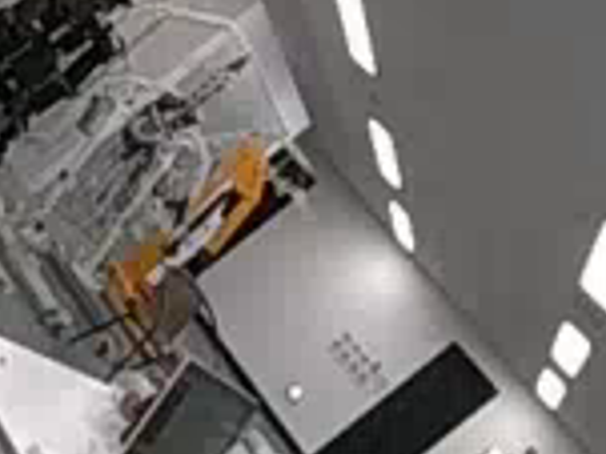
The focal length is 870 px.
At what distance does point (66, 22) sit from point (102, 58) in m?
0.281

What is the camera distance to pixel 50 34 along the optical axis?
317.3cm

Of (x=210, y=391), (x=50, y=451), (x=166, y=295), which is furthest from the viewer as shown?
(x=166, y=295)

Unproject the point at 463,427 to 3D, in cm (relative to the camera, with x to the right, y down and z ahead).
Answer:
(142.2, 180.8, 812.6)

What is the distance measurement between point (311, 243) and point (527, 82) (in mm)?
3797

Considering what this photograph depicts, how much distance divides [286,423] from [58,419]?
678.7 centimetres

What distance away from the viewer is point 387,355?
804.3 cm

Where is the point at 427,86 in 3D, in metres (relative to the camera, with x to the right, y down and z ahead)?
(0.794, -0.922, 5.760)

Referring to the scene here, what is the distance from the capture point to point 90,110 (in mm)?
5331

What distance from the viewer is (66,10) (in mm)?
3170

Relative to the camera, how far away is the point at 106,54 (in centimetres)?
342.6

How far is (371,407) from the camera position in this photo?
26.235ft

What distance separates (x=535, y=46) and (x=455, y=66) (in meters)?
1.028

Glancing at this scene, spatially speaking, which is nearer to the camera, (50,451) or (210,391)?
(50,451)

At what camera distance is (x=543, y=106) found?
454.2 centimetres

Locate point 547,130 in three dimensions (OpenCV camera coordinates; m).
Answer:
(1.267, -0.511, 4.695)

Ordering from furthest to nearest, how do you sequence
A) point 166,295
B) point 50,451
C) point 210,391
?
point 166,295, point 210,391, point 50,451

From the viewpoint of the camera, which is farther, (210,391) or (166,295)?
(166,295)

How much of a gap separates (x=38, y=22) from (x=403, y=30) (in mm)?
2859

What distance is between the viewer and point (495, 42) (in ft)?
14.760

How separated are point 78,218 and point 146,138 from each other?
3.990ft

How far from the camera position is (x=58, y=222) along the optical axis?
5.516 m
